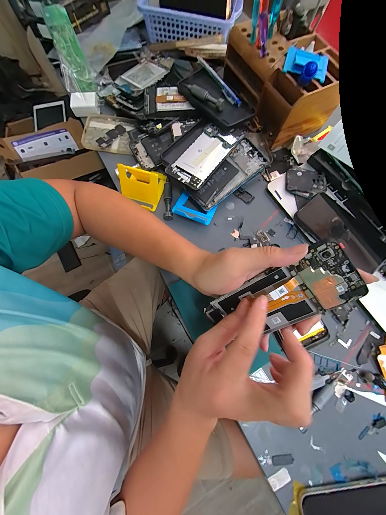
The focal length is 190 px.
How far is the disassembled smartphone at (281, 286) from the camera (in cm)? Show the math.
Edge pixels: (211, 322), (343, 249)
Real size parallel to the image plane ~ 16.7 cm
Size in pixels = sqrt((343 - 211)**2 + (322 - 249)**2) = 151 px
Depth = focal length * real size / size in pixels = 190 * 16.7 / 151 = 21.0 cm
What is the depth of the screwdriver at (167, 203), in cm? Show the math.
Edge pixels: (168, 180), (167, 220)
Real size parallel to the image plane ~ 7.6 cm
Size in pixels = sqrt((168 - 167)**2 + (220 - 180)**2) = 40 px
Depth = focal length * real size / size in pixels = 190 * 7.6 / 40 = 36.1 cm
